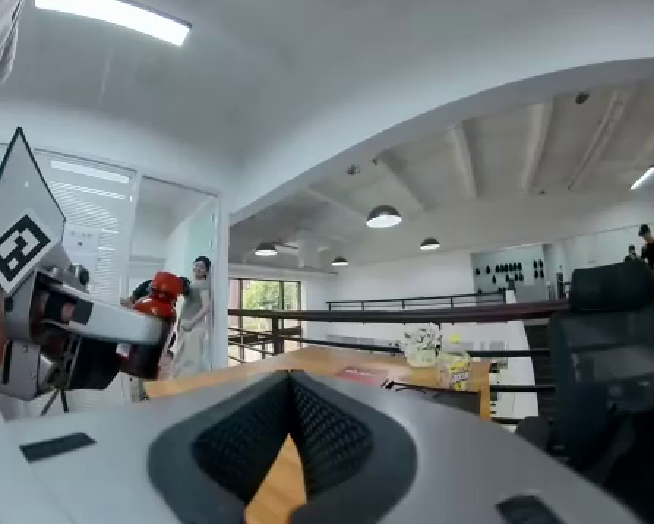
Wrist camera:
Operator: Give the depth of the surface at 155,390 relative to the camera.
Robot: 55.1 cm
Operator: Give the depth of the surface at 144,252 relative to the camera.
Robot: 169.8 cm
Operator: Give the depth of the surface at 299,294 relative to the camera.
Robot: 733.8 cm
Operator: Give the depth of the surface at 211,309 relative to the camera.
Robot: 206.9 cm
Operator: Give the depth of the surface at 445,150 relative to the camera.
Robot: 361.7 cm
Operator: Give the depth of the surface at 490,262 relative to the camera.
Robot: 559.4 cm
